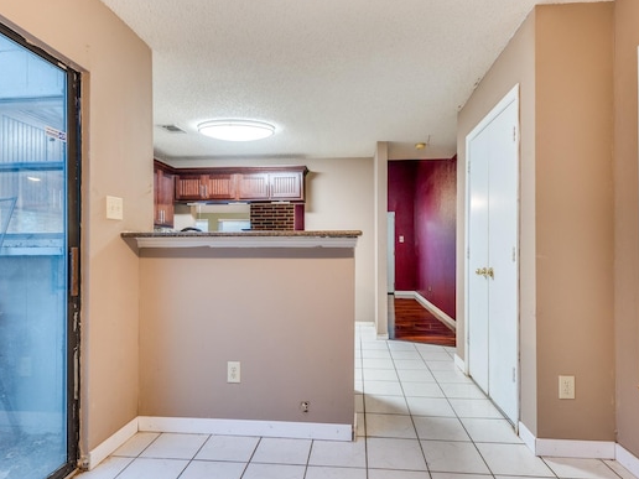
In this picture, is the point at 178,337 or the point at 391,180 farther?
the point at 391,180

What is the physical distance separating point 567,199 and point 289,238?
147 cm

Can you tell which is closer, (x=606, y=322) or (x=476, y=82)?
(x=606, y=322)

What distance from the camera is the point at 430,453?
1885mm

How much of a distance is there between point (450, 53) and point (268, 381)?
2.36 m

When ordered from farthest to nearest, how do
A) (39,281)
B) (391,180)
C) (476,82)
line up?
(391,180), (476,82), (39,281)

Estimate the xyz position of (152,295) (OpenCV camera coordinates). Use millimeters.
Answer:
(-984, 330, 2106)

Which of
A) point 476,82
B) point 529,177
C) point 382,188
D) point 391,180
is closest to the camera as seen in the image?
point 529,177

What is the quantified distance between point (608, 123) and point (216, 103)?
2.80m

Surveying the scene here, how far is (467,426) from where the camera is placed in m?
2.20

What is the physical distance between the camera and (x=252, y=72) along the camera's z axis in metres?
2.65

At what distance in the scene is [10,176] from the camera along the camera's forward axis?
1.50 m

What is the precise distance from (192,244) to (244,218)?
2.92 meters

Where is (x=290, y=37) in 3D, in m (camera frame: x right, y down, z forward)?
(-0.18, -1.22, 2.20)

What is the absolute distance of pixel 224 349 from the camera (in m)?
2.06

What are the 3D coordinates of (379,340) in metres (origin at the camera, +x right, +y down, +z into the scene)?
(0.71, 1.21, 4.27)

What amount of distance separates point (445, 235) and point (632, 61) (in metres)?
4.09

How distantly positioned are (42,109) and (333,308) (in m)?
1.69

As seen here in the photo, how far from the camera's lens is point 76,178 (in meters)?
1.72

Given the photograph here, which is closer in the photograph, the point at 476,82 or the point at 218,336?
the point at 218,336

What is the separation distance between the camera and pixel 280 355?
6.69ft

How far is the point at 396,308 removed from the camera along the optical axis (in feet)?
21.9

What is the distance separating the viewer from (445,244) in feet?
18.9
